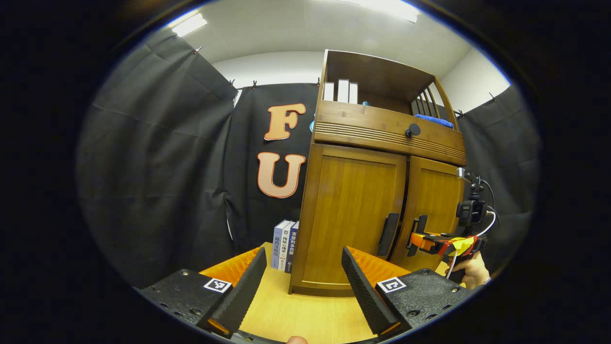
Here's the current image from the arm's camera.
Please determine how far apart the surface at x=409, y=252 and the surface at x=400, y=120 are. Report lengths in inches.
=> 16.2
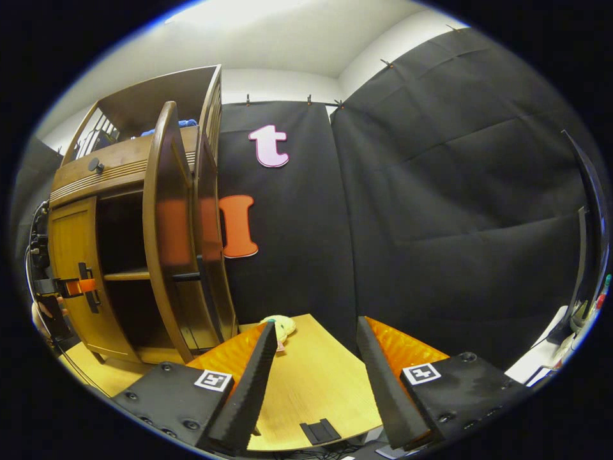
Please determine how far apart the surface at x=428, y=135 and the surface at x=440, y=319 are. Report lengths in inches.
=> 30.1
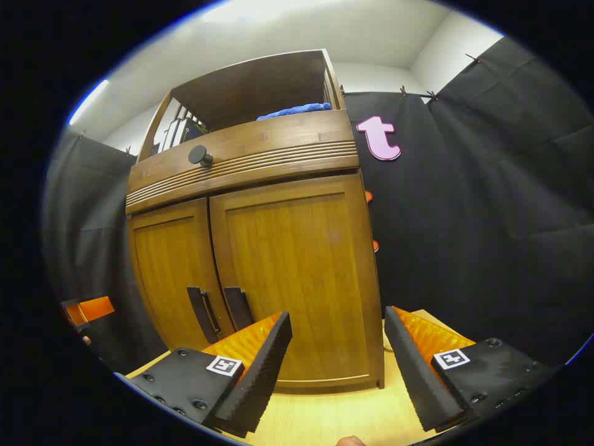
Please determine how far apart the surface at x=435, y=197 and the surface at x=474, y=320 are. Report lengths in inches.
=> 31.3
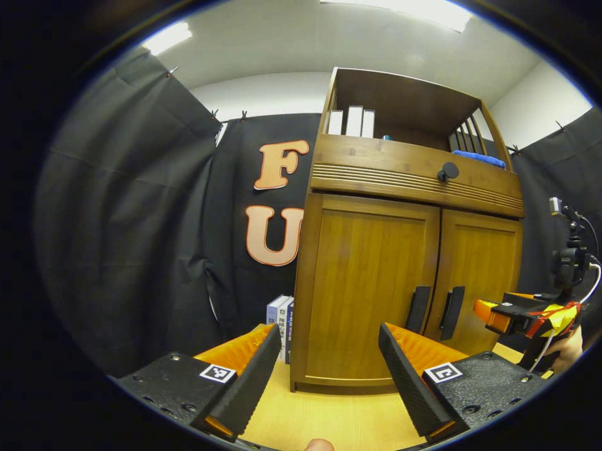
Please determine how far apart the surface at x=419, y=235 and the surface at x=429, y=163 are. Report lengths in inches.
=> 7.0
